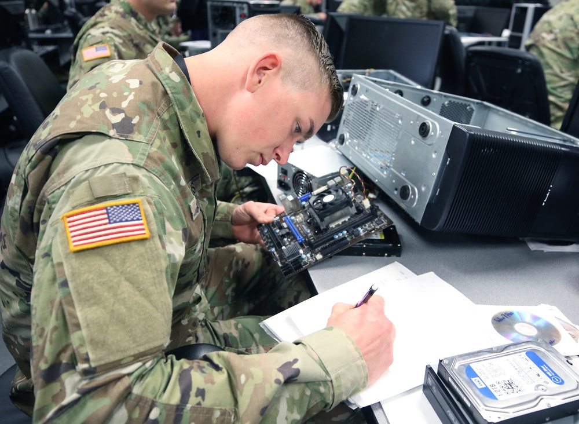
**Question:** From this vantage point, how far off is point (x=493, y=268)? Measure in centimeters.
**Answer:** 115.1 centimeters

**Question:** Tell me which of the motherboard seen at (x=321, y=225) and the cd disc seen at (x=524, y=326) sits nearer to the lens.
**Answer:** The cd disc

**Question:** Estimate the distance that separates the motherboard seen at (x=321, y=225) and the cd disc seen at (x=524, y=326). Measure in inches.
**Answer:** 16.1 inches

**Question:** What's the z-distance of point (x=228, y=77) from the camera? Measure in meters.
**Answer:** 0.931 meters

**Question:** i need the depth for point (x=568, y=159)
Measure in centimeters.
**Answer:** 108.2 centimeters

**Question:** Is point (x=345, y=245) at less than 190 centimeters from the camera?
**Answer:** Yes

